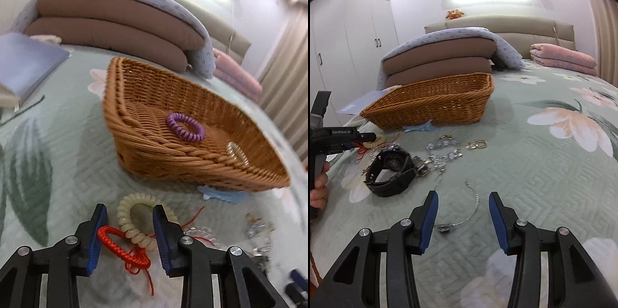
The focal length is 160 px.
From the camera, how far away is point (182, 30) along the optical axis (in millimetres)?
487

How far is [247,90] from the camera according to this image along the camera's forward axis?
4.151 ft

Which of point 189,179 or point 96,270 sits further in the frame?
point 189,179

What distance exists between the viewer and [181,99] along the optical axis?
0.259m

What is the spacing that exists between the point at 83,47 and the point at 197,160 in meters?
0.540

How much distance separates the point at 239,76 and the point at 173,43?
3.063 feet

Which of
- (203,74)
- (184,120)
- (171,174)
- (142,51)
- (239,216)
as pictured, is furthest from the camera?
(203,74)

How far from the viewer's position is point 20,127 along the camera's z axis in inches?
5.18

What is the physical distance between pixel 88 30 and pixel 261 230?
26.00 inches

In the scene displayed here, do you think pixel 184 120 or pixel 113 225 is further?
pixel 184 120

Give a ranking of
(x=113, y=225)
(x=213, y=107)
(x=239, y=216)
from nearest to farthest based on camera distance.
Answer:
1. (x=113, y=225)
2. (x=239, y=216)
3. (x=213, y=107)

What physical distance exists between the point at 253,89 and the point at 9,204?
168.0 centimetres

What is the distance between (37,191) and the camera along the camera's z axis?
10.3cm

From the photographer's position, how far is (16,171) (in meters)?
0.103

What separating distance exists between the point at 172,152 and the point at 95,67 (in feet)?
1.071

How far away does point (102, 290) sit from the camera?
78 millimetres

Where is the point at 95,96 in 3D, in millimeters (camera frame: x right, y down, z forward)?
(-85, -88, 226)

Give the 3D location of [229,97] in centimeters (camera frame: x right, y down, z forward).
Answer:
(38.4, -28.3, 73.4)

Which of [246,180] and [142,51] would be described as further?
[142,51]

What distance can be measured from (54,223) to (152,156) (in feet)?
0.278

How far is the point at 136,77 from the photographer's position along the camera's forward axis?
0.224 m

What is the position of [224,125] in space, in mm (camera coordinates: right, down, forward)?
(145, -58, 310)

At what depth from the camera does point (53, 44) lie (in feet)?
0.920
